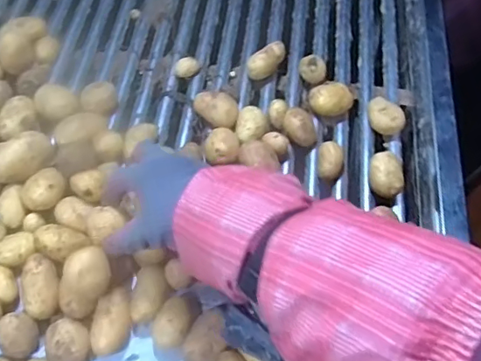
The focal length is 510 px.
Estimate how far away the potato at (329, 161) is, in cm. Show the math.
Opposite edges: (331, 140), (330, 181)
Real size ~ 4.5 cm
Size in the image = sqrt((331 - 330)**2 + (181 - 140)**2) = 41 px
Distance = focal length * real size / size in the image = 510 * 4.5 / 41 = 56.0 cm
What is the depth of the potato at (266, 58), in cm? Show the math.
Opposite edges: (247, 74), (285, 49)
Real size ~ 5.7 cm
Size in the image = sqrt((285 - 247)**2 + (74 - 49)**2) = 45 px
Distance = focal length * real size / size in the image = 510 * 5.7 / 45 = 64.6 cm
